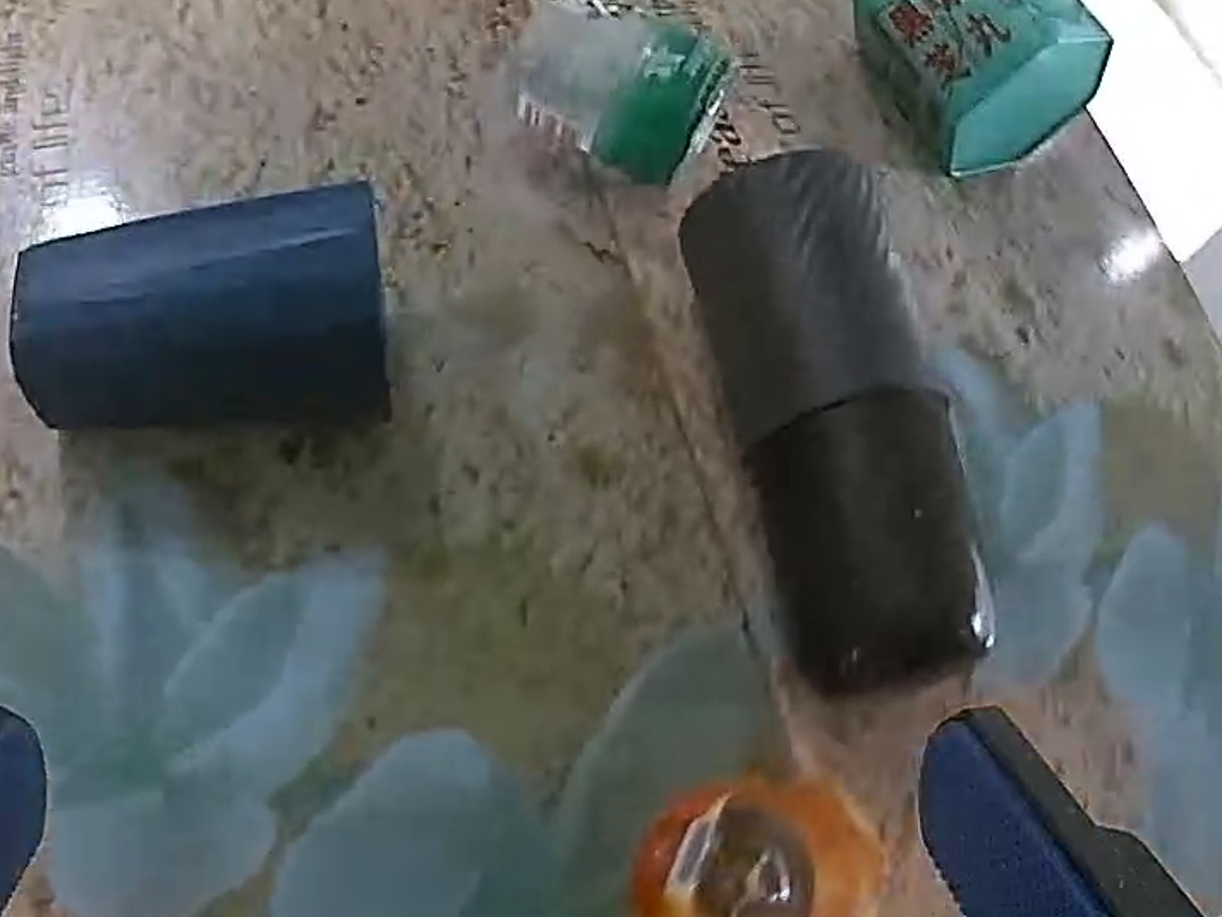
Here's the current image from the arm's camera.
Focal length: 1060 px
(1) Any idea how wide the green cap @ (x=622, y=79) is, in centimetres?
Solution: About 8.0 cm across.
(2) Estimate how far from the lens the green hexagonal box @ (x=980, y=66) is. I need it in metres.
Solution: The depth is 0.408 m.
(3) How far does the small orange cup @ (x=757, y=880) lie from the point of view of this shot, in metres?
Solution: Maybe 0.266 m.
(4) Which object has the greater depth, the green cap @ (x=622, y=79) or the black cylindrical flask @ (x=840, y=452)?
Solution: The green cap is further.
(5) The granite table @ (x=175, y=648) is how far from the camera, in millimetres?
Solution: 313 mm.
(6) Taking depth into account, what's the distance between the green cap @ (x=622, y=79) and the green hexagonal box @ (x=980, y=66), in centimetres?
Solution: Best guess: 16.8 cm.
